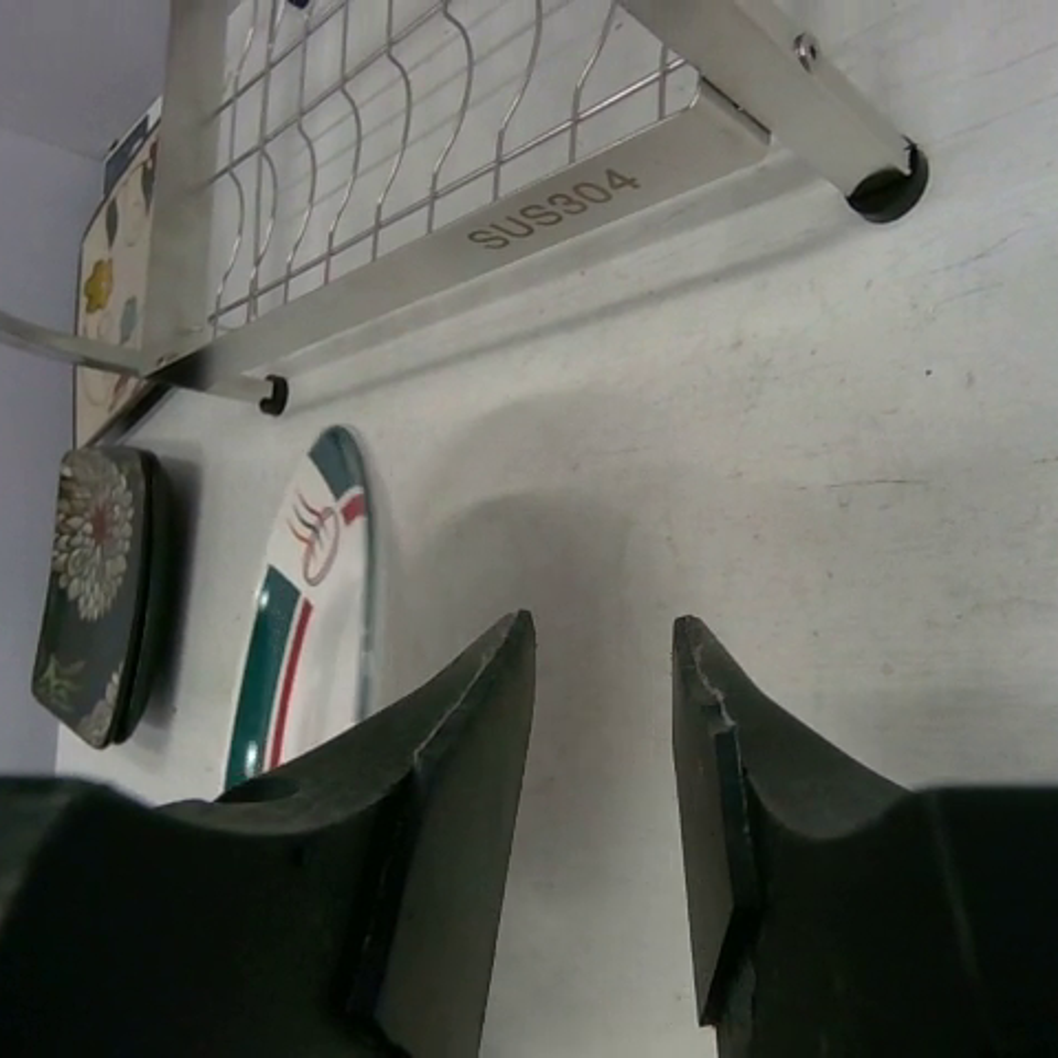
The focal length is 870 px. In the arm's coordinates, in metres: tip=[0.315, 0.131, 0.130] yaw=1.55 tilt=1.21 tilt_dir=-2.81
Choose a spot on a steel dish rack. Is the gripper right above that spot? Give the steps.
Steel dish rack: pixel (364, 155)
Where the gripper would land: (903, 661)
Offset right in the image ≈ -0.278 m
Offset up in the image ≈ 0.271 m
Image right, in the arm's axes = (cos(yaw), sin(yaw)) = (cos(1.55), sin(1.55)) = (0.021, 1.000)
Image up, in the arm's axes = (-sin(yaw), cos(yaw)) = (-1.000, 0.021)
Move = offset right · image right + offset up · image up = -0.278 · (0.021, 1.000) + 0.271 · (-1.000, 0.021) = (-0.277, -0.272) m
Goal = tip + move = (0.315, 0.131) + (-0.277, -0.272) = (0.038, -0.141) m
Length of the move = √((-0.277)² + (-0.272)²) = 0.388 m
Lined up (within 0.02 m)? 0.388 ≥ 0.02, so no
